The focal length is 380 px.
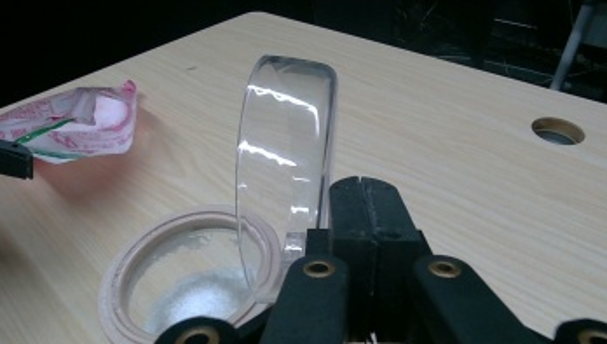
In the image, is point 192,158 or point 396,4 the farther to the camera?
point 396,4

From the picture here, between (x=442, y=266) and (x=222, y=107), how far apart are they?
415mm

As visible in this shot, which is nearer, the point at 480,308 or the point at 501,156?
the point at 480,308

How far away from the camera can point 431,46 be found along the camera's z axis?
1876 millimetres

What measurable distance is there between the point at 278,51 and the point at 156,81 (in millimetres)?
175

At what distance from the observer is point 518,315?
0.230 meters

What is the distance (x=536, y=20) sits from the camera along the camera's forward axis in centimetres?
179.4

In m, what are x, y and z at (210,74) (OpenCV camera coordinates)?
(-0.125, -0.132, 0.526)

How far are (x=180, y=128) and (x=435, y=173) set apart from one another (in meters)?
0.275

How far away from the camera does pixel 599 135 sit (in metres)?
0.363

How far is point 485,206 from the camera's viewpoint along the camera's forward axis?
30.3cm

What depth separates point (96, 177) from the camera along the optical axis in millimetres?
374

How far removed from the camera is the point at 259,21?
2.182ft

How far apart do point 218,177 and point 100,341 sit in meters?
0.162

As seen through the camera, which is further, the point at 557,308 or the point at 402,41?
the point at 402,41

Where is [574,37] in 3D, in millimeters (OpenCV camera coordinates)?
(996, -494, 1337)

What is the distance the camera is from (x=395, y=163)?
1.158 ft
